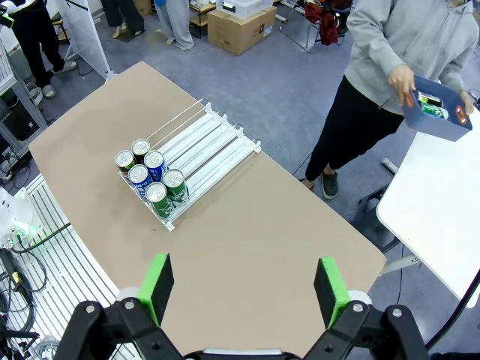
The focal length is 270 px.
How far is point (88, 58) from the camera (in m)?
2.036
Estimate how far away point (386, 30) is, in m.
0.705
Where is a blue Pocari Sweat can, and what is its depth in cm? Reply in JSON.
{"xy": [139, 176], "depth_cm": 63.2}
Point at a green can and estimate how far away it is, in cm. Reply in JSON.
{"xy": [155, 193], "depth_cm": 61.7}
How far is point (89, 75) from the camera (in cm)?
211.2
